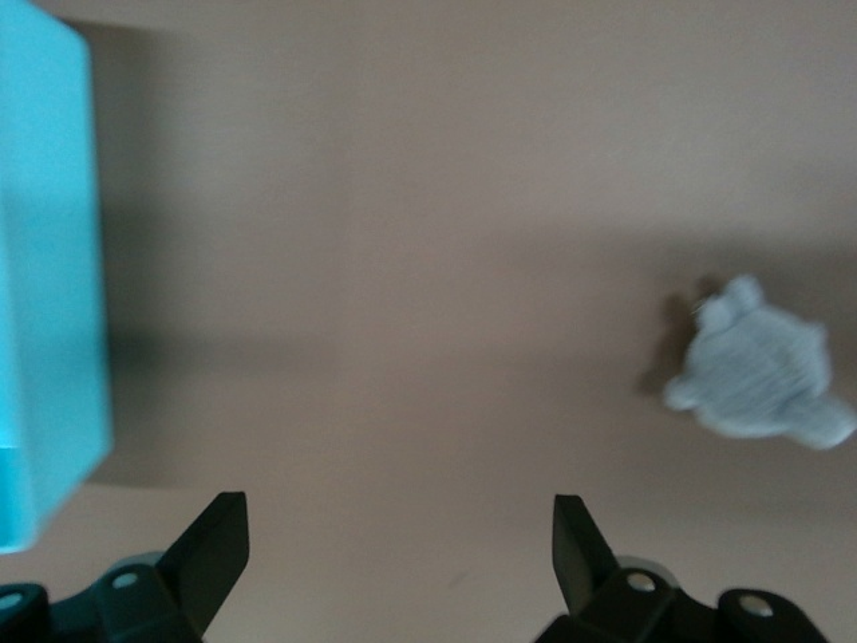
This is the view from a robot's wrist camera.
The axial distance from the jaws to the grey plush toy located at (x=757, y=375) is one hundred eighty-one millimetres.
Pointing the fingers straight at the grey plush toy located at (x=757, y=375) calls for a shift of two hundred twenty-six millimetres right and fourteen millimetres up.
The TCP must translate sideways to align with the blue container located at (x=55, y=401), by two hundred twenty-four millimetres left.
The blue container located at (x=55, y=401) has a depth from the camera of three hundred twenty millimetres.
